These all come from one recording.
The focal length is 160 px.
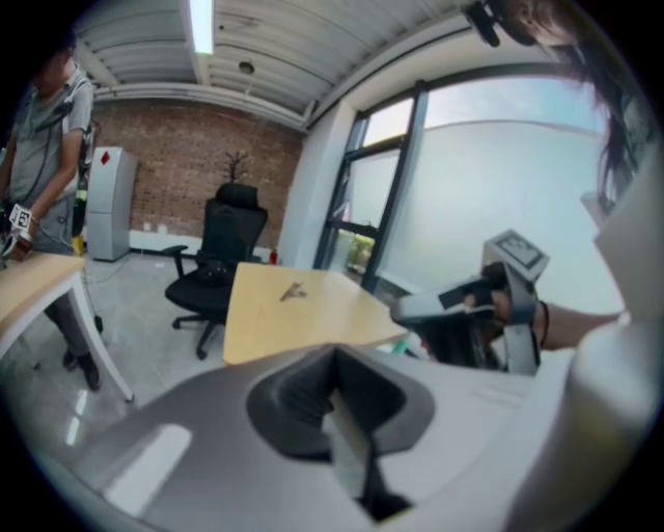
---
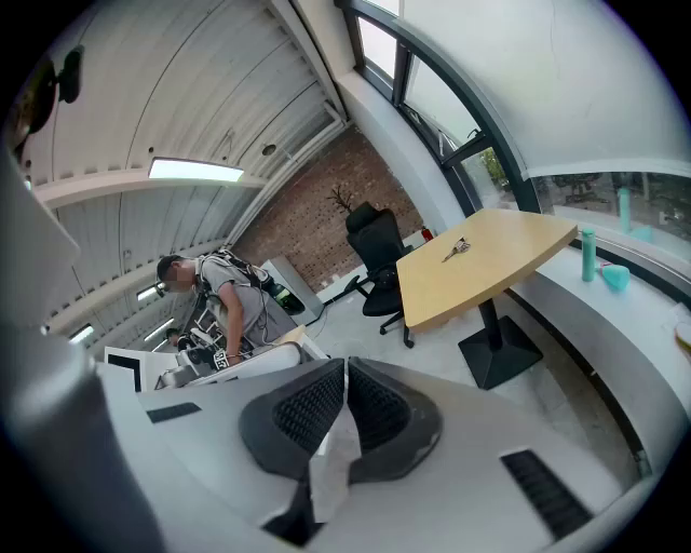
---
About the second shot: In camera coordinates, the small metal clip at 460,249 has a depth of 56 centimetres.
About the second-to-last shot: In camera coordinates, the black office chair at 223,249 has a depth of 108 centimetres.
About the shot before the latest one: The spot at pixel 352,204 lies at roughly 171 centimetres from the camera.
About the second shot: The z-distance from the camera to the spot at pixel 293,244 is 327 centimetres.
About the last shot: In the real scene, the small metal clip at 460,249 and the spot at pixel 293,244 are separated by 318 centimetres, point to point.
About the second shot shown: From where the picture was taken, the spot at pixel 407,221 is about 272 centimetres away.
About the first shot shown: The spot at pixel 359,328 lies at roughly 47 centimetres from the camera.
